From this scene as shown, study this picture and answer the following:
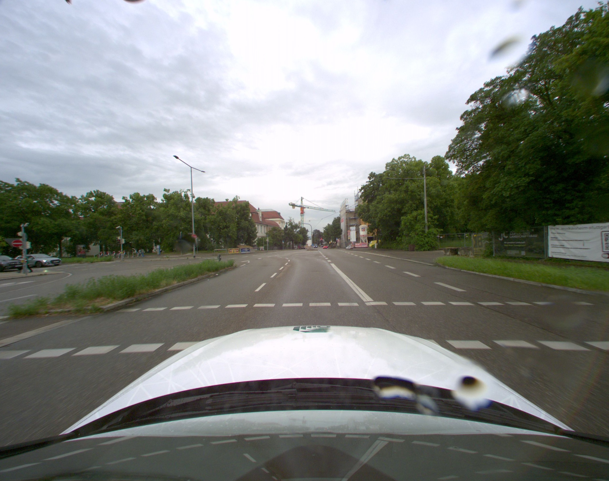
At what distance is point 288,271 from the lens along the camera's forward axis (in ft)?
40.6

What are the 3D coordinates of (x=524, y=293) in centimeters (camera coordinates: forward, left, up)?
(645, -611, -151)

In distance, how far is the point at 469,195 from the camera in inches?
615

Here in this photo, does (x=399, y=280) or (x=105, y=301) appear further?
(x=399, y=280)

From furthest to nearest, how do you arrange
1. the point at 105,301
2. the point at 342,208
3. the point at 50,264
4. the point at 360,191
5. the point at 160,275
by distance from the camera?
the point at 342,208, the point at 360,191, the point at 50,264, the point at 160,275, the point at 105,301

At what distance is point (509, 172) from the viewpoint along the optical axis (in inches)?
498

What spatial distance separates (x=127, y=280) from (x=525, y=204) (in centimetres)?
1866

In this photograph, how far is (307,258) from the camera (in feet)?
72.0

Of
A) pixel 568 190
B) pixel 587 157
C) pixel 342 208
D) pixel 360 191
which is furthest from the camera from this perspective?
pixel 342 208

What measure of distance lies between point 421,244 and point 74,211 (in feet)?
194

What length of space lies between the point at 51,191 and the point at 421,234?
61418 millimetres

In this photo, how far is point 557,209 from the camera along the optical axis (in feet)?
39.6

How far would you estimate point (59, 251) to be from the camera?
5563cm

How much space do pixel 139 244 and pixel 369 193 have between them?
149 feet

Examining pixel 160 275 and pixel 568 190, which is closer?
pixel 160 275

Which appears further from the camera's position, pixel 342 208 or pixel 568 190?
pixel 342 208

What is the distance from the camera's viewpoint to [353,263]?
1600cm

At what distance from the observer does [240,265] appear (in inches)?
652

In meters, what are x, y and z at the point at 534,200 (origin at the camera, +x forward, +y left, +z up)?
(12.15, -12.05, 2.01)

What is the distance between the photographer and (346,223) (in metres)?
77.8

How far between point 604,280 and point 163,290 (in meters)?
13.4

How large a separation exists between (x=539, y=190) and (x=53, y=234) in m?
62.7

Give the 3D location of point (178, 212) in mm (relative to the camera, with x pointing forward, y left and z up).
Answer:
(46291, 26546, 5340)
